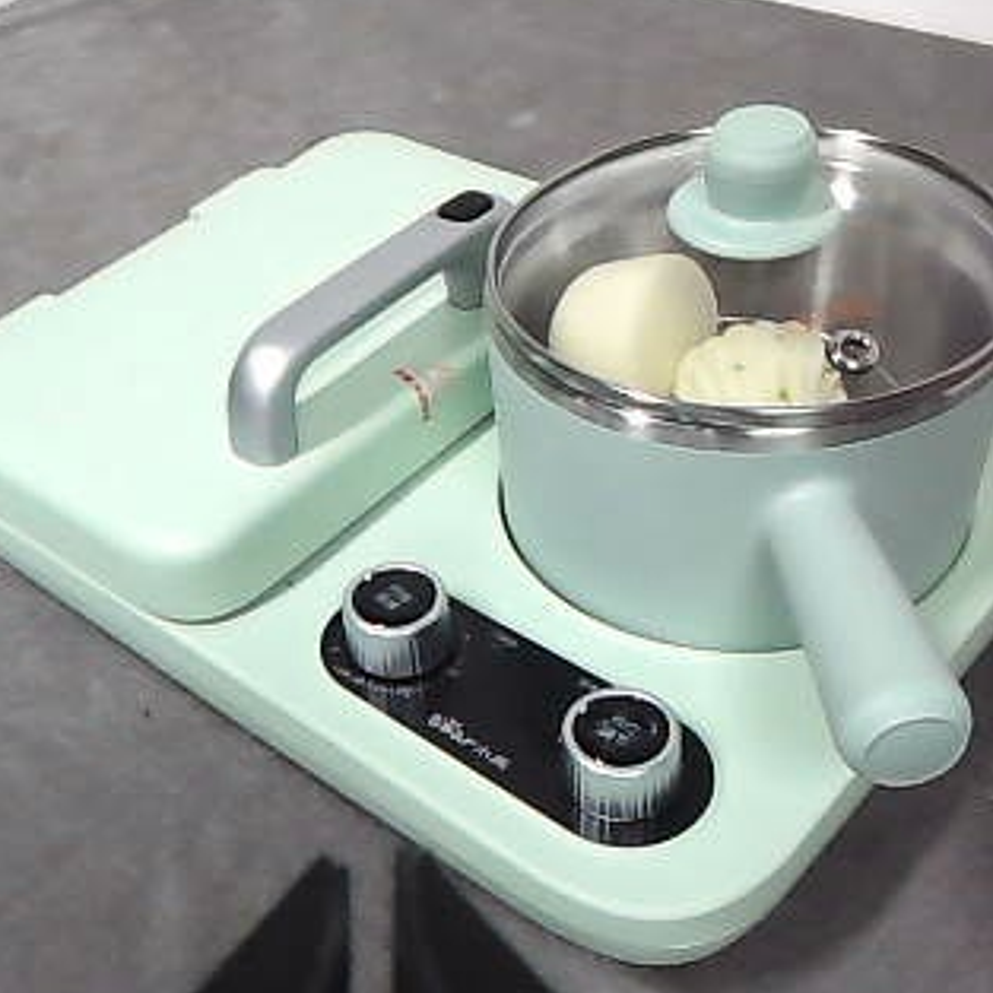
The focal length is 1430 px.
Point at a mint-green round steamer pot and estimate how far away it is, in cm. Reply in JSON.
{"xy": [696, 525], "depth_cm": 40.4}
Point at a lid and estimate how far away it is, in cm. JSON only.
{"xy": [851, 233], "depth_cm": 44.3}
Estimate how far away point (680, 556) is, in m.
0.414
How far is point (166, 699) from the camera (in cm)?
51.9
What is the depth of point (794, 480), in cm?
38.6
